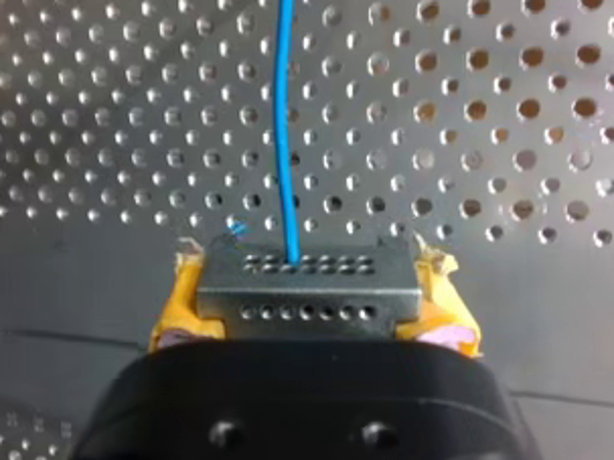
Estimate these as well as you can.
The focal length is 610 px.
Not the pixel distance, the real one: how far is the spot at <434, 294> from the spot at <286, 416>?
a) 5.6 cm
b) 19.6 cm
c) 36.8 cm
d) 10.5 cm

a) 5.6 cm

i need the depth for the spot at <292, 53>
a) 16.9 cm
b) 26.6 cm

b) 26.6 cm

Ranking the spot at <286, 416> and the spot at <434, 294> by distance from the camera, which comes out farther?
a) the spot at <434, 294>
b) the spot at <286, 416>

a) the spot at <434, 294>

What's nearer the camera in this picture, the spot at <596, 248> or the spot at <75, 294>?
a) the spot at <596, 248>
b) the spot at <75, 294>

a) the spot at <596, 248>

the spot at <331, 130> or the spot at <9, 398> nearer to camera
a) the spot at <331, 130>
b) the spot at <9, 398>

a) the spot at <331, 130>

